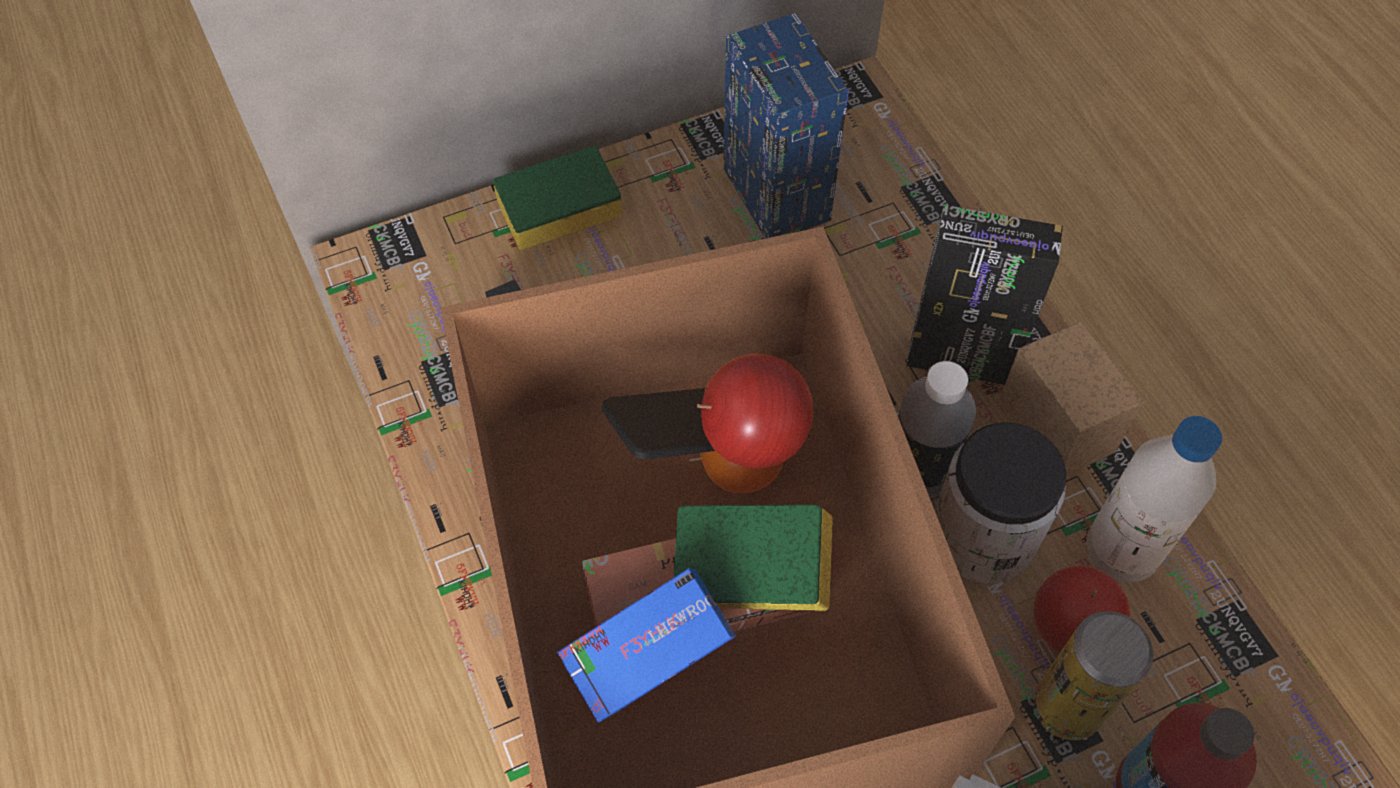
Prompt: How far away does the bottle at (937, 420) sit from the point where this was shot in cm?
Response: Estimated at 99.1 cm.

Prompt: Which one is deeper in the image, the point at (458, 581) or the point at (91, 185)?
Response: The point at (91, 185) is farther.

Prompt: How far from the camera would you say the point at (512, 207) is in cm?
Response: Its depth is about 119.9 cm.

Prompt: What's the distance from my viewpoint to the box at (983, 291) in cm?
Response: Close to 103.2 cm.

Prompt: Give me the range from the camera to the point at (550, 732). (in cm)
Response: I'd estimate 97.8 cm.

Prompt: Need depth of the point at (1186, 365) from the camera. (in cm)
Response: Maybe 191.0 cm.

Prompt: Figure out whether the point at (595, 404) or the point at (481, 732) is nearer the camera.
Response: The point at (595, 404) is closer to the camera.

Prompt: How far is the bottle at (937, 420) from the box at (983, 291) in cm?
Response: Around 11.8 cm.

